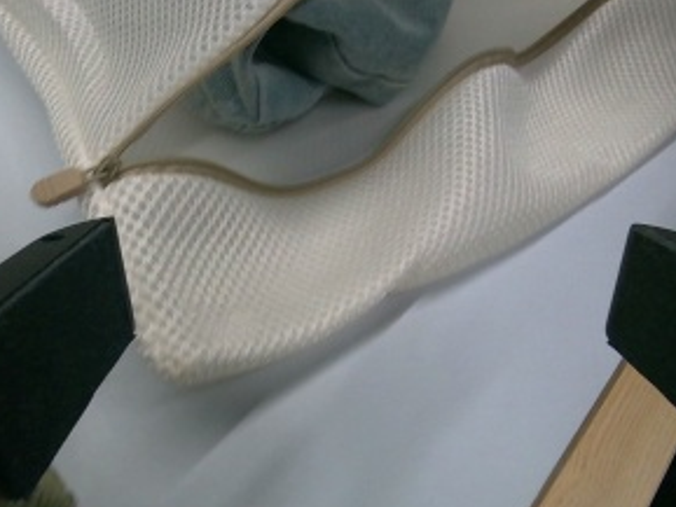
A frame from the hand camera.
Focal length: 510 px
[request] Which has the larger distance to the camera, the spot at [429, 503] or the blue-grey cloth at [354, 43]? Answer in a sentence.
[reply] Comparing the blue-grey cloth at [354, 43] and the spot at [429, 503], the more distant object is the blue-grey cloth at [354, 43].
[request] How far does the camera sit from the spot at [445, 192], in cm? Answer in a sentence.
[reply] From the lens, the spot at [445, 192] is about 20 centimeters away.
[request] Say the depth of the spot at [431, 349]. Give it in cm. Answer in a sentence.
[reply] The spot at [431, 349] lies at roughly 19 centimeters from the camera.
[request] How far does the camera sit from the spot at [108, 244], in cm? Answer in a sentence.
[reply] From where the picture was taken, the spot at [108, 244] is about 9 centimeters away.
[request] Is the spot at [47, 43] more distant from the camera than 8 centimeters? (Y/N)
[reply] Y
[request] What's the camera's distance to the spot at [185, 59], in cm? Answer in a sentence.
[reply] The z-distance from the camera to the spot at [185, 59] is 17 centimeters.
